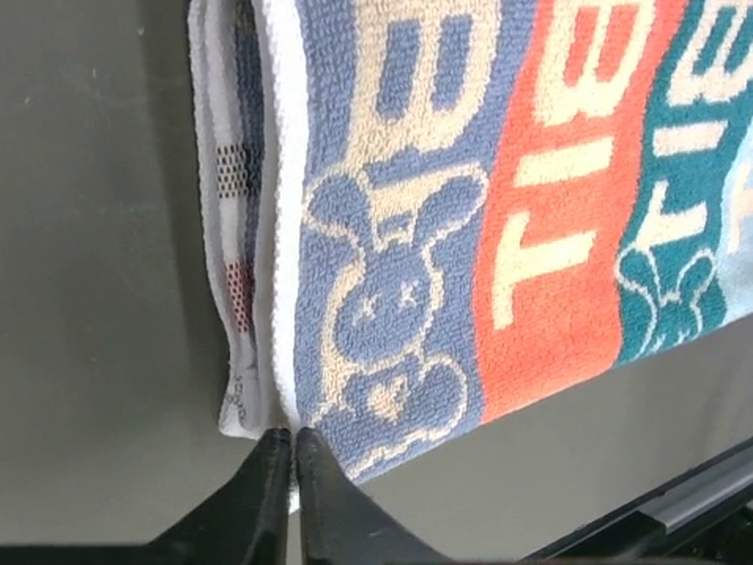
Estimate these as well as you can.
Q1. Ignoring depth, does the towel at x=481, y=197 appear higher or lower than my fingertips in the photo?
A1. higher

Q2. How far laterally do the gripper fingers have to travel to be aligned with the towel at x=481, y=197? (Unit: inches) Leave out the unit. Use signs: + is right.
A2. 2.0

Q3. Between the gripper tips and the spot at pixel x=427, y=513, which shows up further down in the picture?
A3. the spot at pixel x=427, y=513

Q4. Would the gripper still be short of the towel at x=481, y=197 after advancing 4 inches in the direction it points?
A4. no

